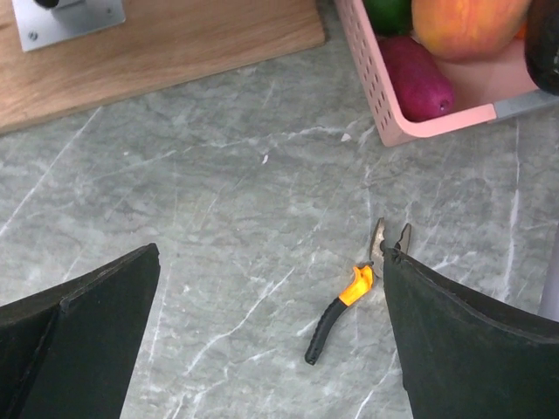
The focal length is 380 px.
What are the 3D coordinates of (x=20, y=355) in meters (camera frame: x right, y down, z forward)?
(-0.050, 0.028, 0.073)

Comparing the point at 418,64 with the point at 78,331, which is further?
the point at 418,64

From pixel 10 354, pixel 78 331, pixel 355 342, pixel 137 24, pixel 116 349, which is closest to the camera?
pixel 10 354

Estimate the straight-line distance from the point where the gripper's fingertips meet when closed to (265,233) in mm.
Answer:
186

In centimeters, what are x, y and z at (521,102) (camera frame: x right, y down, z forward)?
(16.1, -7.1, 24.8)

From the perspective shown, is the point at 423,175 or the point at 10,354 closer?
the point at 10,354

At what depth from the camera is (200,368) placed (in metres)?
0.33

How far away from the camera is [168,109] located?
0.35 m

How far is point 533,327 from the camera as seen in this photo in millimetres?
70

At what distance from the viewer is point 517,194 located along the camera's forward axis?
1.066 ft

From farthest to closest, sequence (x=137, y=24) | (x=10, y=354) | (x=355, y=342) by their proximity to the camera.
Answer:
(x=137, y=24) > (x=355, y=342) > (x=10, y=354)

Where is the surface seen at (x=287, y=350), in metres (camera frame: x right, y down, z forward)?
(0.007, 0.121, 0.326)

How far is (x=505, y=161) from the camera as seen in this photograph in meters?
0.33

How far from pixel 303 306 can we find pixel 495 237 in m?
0.18

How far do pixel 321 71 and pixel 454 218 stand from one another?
0.579 feet

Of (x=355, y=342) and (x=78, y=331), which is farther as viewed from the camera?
(x=355, y=342)

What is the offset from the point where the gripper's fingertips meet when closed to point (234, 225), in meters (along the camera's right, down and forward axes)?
(-0.036, -0.004, 0.188)

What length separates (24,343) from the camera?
0.07 metres

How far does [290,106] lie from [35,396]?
0.30 metres

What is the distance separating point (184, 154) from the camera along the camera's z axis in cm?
34.6

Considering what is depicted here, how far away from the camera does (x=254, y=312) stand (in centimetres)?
33.0

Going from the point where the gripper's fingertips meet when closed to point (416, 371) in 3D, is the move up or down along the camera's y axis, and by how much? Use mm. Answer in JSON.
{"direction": "down", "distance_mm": 30}

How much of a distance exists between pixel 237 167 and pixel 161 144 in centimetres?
7.4

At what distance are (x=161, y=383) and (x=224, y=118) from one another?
0.24 m

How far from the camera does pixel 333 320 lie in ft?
1.03

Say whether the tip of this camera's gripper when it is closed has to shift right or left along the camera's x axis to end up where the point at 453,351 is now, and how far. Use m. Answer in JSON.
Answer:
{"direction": "right", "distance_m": 0.044}

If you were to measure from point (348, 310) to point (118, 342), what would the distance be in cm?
24.2
